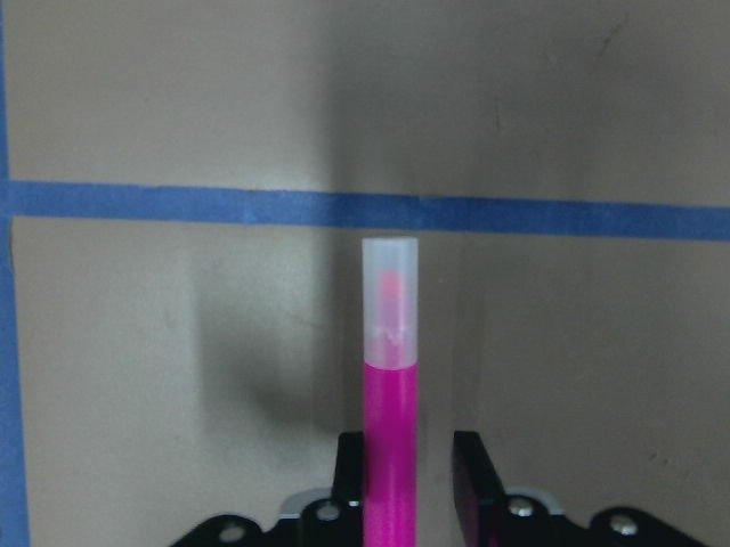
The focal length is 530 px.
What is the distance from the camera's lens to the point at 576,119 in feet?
0.494

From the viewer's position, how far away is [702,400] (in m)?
0.163

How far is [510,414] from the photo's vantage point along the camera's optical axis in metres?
0.162

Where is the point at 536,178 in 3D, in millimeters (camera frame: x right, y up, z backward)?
(49, 28, -153)

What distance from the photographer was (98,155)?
0.149 metres

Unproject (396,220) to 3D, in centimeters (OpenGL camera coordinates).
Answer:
(0.8, 1.6, -15.3)

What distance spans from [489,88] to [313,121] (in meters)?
0.051

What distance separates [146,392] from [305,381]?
4.8cm

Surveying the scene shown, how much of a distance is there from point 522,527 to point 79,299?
13.2 centimetres

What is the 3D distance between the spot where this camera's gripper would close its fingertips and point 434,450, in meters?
0.009

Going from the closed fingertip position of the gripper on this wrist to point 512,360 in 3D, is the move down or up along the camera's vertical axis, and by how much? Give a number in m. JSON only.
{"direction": "up", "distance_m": 0.032}

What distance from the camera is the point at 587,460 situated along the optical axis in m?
0.165

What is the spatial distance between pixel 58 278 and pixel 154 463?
0.062m

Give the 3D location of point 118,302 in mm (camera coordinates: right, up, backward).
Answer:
(-73, -8, -155)

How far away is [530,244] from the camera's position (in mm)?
155

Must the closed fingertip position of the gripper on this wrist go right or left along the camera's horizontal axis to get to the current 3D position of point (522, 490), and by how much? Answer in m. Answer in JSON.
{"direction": "right", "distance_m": 0.035}

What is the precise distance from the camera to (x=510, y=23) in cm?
14.7

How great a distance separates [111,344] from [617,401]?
154 millimetres

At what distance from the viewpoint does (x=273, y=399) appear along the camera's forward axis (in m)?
0.160

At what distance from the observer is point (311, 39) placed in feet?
0.479

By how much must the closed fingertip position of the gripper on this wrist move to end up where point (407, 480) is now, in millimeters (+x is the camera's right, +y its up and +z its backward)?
(-2, 1, 15)

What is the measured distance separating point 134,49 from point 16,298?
0.260 ft
